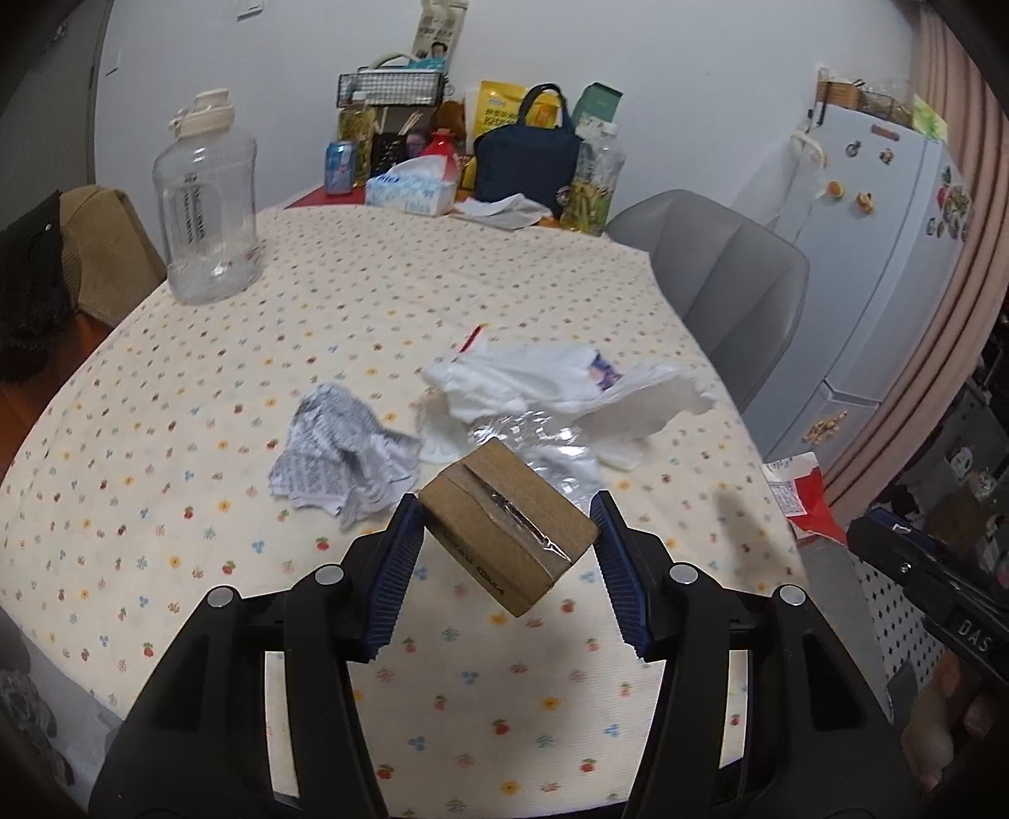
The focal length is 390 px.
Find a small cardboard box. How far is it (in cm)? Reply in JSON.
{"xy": [508, 526], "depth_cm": 10.2}
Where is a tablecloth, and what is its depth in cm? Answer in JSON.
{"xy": [190, 391], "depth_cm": 22.5}
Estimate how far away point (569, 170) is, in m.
0.649
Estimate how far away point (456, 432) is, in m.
0.254
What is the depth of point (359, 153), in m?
0.676
